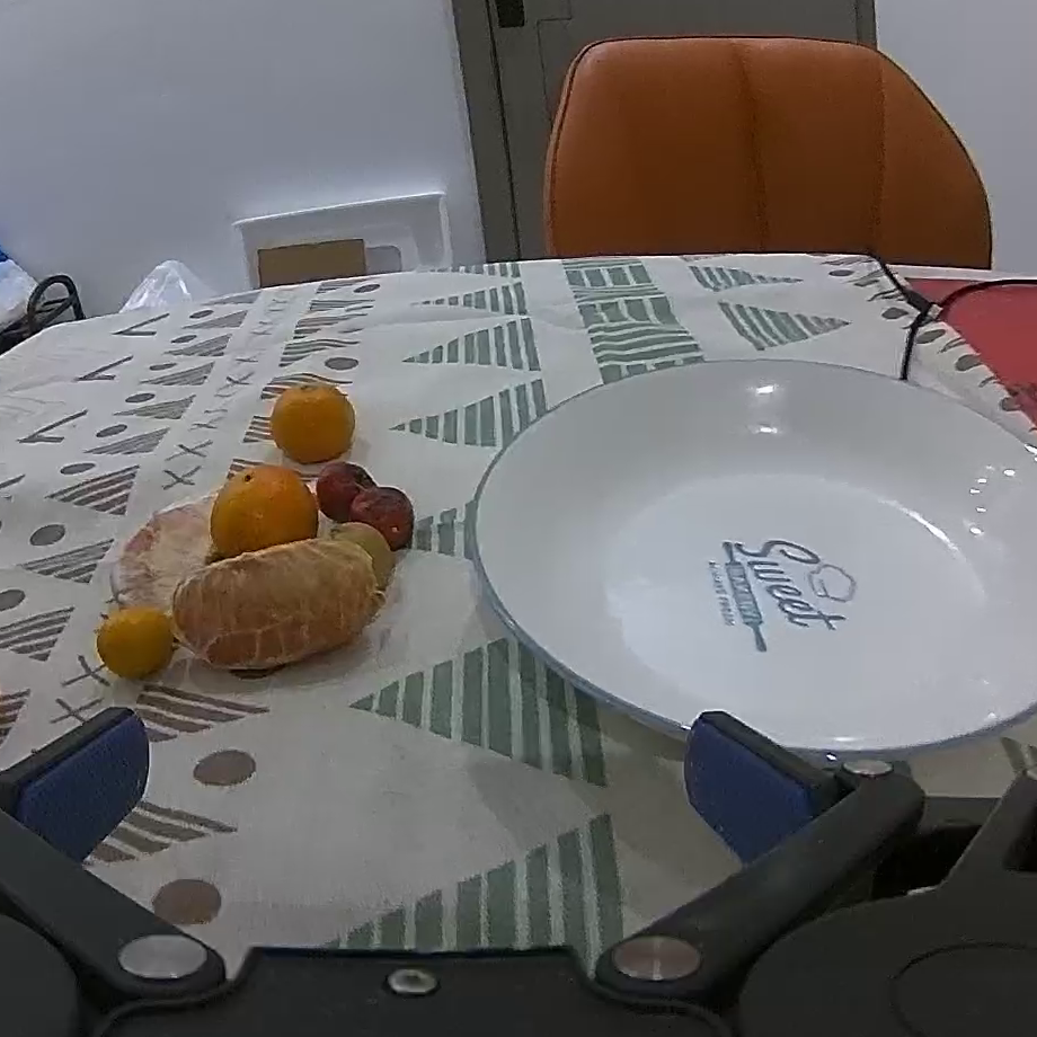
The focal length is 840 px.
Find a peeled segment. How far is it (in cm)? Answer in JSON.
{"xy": [291, 602], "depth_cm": 26.4}
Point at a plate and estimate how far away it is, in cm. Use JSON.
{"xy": [830, 556], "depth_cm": 26.6}
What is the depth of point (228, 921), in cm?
18.9
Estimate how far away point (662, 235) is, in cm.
74.5
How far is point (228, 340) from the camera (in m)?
0.537
